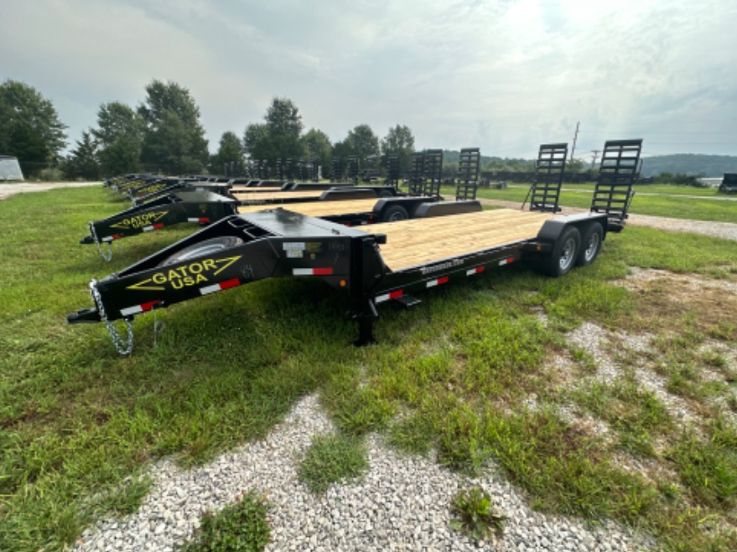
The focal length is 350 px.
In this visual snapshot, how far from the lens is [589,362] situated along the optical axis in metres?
3.20

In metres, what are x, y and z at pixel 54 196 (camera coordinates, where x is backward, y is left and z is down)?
(-18.46, 16.43, -4.19)

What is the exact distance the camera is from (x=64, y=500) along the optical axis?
1891 mm

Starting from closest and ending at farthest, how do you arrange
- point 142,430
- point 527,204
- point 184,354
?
point 142,430 < point 184,354 < point 527,204

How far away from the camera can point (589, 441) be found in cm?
229

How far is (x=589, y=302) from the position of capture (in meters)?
4.44

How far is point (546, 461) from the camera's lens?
2.12 m

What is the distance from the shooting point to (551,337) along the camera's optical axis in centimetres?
362

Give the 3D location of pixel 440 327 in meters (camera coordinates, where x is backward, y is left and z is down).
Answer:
(-3.79, -0.80, 0.56)

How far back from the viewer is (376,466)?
213cm

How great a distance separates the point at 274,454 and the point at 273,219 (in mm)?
2338

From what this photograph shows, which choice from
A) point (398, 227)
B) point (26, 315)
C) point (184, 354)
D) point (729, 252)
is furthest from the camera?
point (729, 252)

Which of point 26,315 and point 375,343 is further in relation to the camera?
point 26,315

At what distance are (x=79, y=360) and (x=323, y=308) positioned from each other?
2311 millimetres

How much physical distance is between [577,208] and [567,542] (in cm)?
1522

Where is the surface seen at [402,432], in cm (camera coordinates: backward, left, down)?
(-236, -24, 106)

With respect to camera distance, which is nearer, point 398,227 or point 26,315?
point 26,315

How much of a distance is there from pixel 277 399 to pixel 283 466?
2.00ft

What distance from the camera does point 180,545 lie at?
170 centimetres

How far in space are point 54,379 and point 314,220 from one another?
8.52 feet

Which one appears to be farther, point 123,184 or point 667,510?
point 123,184

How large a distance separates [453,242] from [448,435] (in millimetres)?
2908

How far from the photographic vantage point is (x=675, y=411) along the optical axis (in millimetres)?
2589
